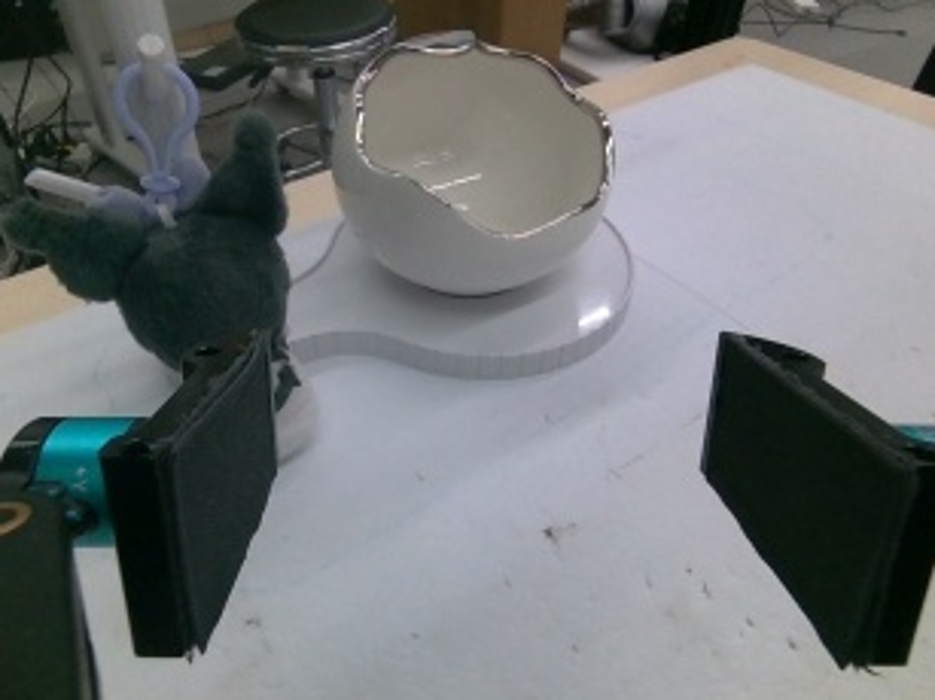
1. Which side edge of the image is the grey plush toy close to, left or right?
a) left b) right
a
2. Pushing it toward the image centre, which direction does the grey plush toy go: right or left?
a) left b) right
b
